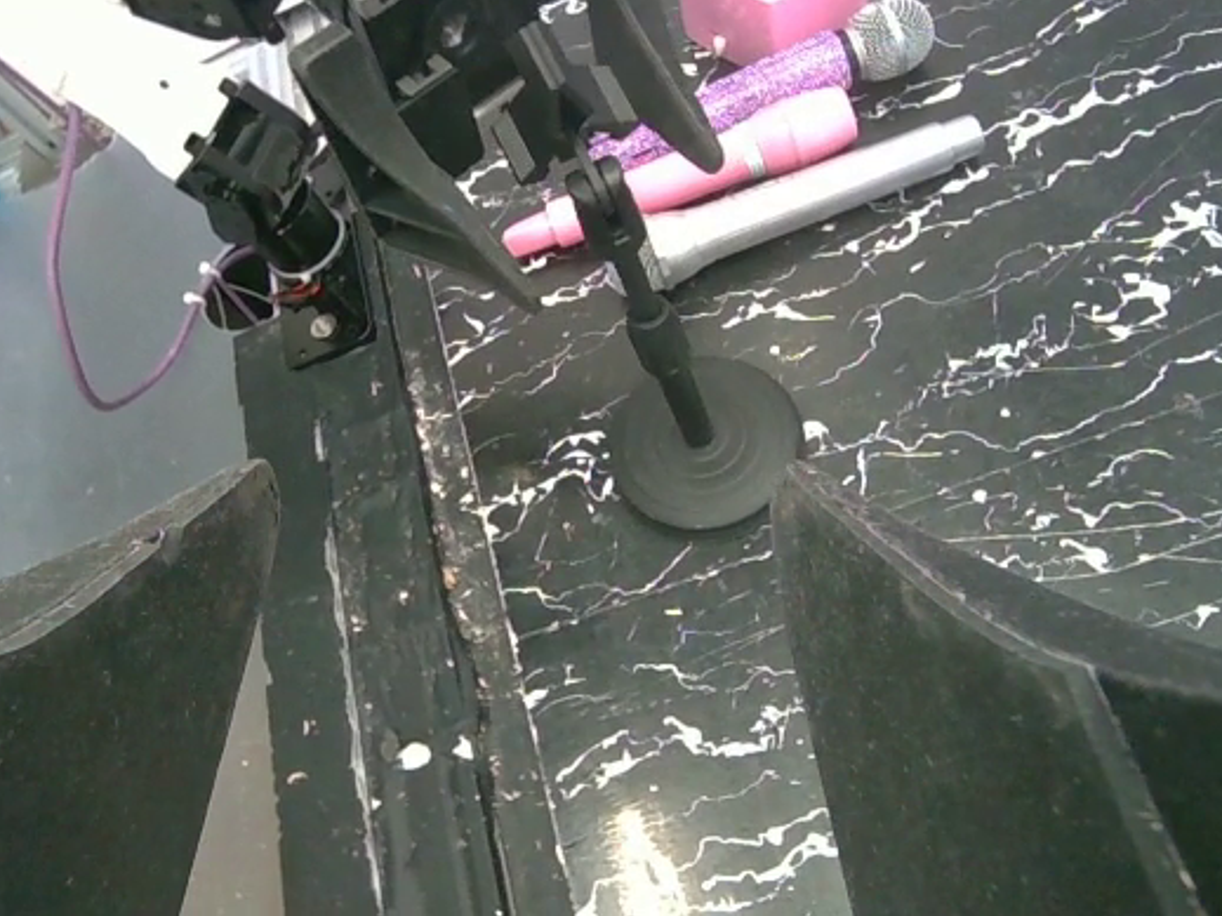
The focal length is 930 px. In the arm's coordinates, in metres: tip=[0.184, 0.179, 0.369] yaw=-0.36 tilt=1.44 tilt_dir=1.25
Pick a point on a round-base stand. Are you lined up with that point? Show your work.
Round-base stand: at (719, 483)
Where the gripper would land if it went straight down: (765, 788)
Offset right in the image ≈ -0.003 m
Offset up in the image ≈ 0.149 m
Image right, in the arm's axes = (cos(yaw), sin(yaw)) = (cos(-0.36), sin(-0.36)) = (0.936, -0.352)
Image up, in the arm's axes = (-sin(yaw), cos(yaw)) = (0.352, 0.936)
Move = offset right * image right + offset up * image up = -0.003 * (0.936, -0.352) + 0.149 * (0.352, 0.936) = (0.050, 0.141) m
Goal = tip + move = (0.184, 0.179) + (0.050, 0.141) = (0.234, 0.320) m
Length of the move = sqrt(0.050^2 + 0.141^2) = 0.150 m
Lined up (within 0.02 m)? 0.150 >= 0.02, so no
